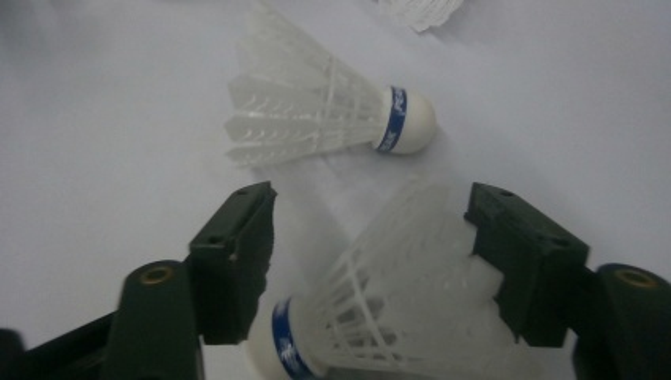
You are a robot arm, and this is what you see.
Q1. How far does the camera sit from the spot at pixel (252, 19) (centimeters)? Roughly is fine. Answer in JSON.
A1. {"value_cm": 11}

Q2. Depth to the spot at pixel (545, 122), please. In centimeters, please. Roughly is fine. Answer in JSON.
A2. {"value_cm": 15}

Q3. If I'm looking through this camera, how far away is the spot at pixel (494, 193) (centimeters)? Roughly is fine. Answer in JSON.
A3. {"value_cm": 9}

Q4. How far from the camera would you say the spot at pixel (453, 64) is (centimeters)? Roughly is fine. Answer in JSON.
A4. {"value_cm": 17}

